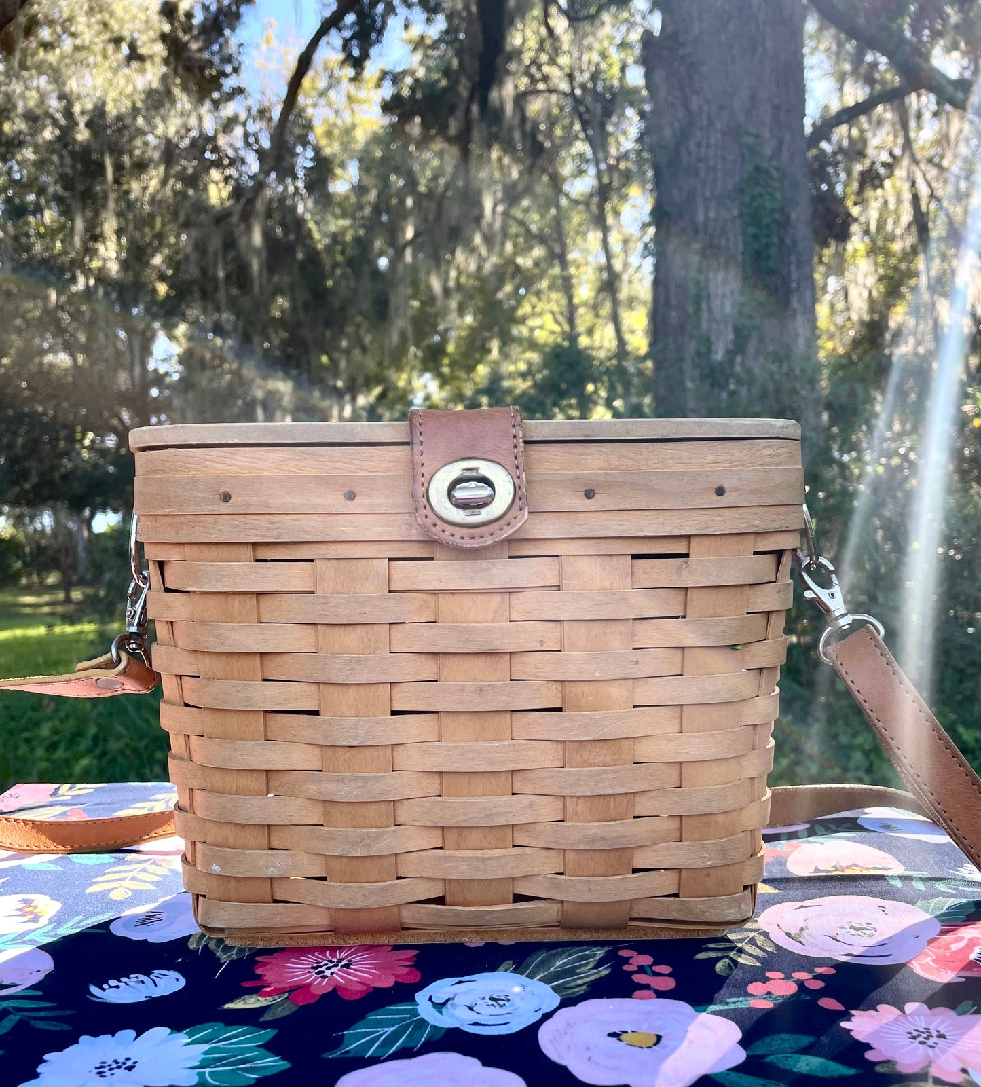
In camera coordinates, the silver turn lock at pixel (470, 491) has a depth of 0.370 metres.
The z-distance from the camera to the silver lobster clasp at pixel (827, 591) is 0.431 metres.
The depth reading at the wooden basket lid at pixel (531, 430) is 0.386 metres.
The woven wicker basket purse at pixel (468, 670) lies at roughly 0.383 metres from the camera.
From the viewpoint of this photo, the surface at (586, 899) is 0.392 metres away.
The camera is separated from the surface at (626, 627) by 0.385 metres.
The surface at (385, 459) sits 0.383 metres from the camera.
